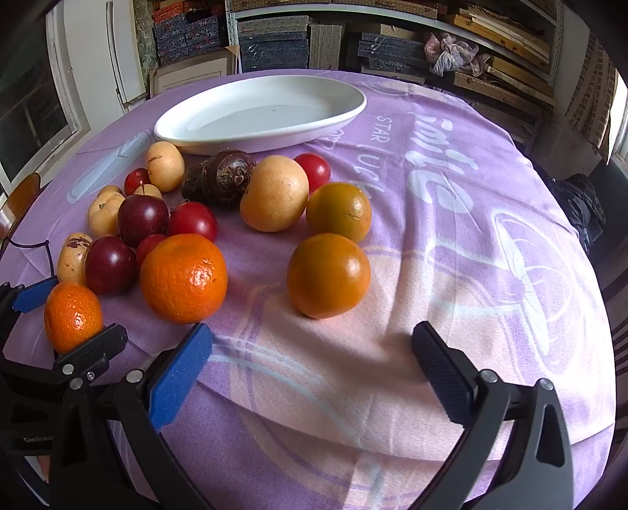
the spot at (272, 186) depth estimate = 12 centimeters
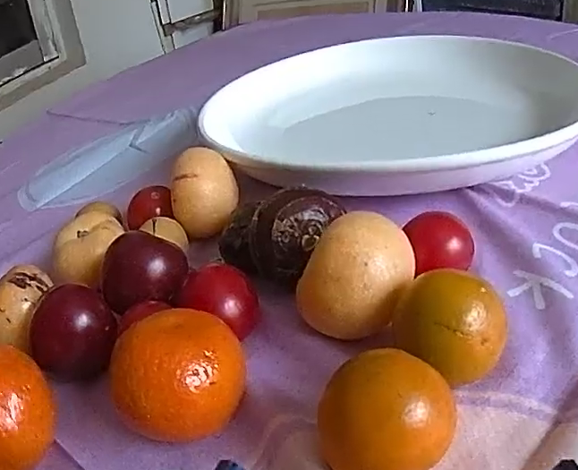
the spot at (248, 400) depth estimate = 19 centimeters
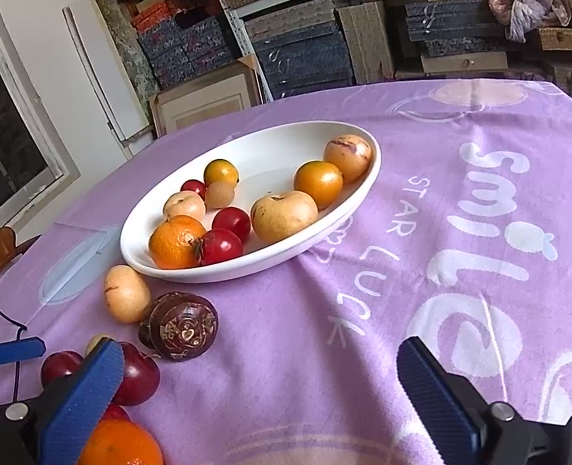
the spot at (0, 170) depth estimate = 110 centimeters
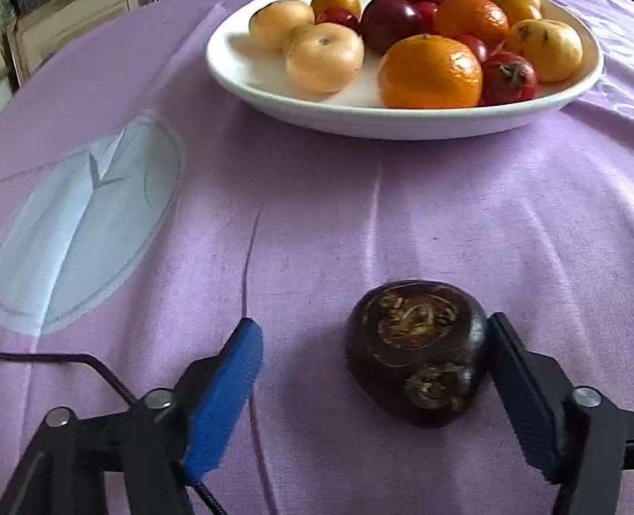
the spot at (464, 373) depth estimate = 9 centimeters
